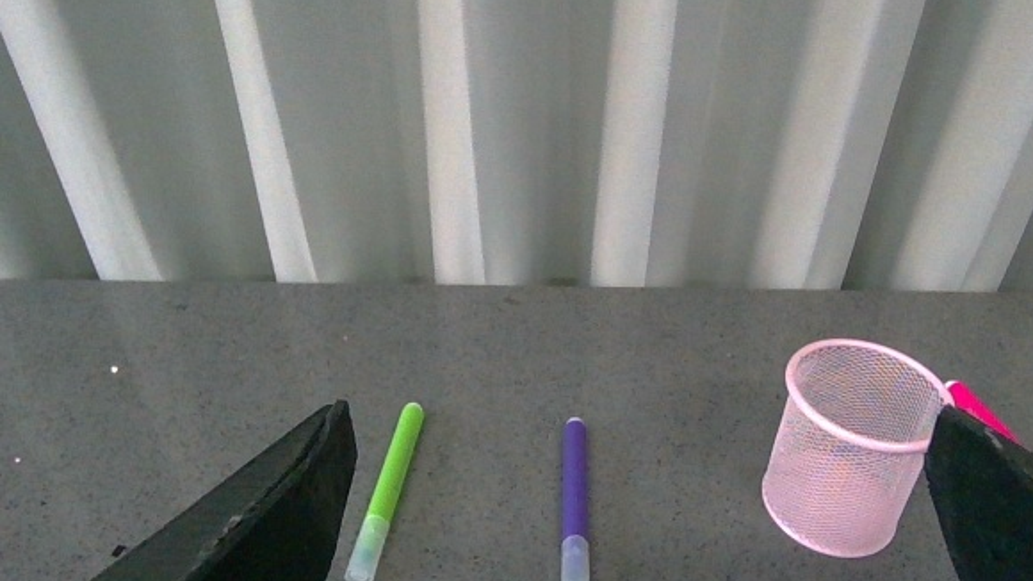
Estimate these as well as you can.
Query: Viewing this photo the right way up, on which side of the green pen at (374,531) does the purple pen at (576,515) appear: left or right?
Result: right
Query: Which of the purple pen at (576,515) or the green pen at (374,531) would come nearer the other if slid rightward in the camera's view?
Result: the green pen
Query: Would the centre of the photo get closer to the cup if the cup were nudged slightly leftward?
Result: yes
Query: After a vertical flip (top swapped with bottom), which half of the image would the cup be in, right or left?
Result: right
